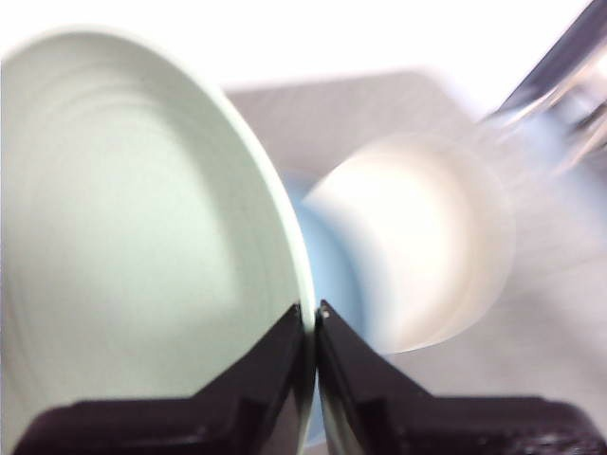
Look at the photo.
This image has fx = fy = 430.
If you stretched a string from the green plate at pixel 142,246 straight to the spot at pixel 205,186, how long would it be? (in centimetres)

3 cm

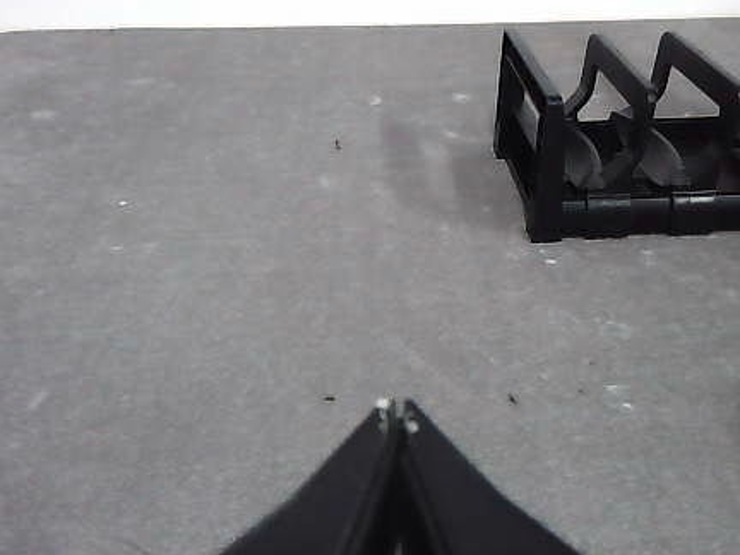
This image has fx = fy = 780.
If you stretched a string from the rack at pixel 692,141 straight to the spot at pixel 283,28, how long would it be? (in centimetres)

41 cm

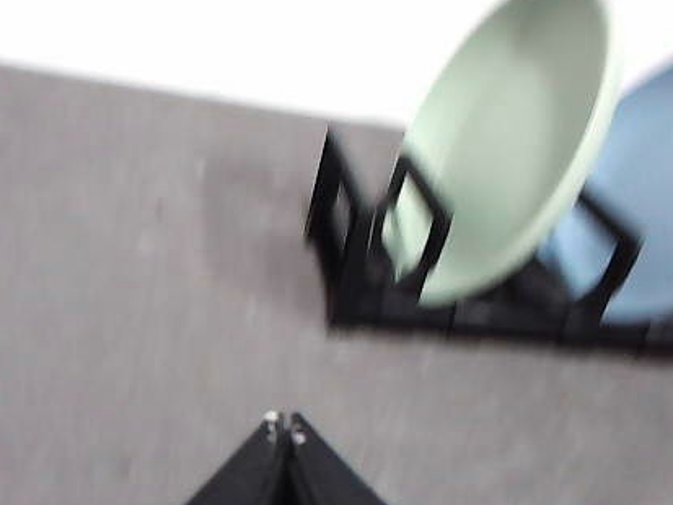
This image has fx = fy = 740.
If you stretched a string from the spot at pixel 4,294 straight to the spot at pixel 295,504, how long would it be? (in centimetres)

33 cm

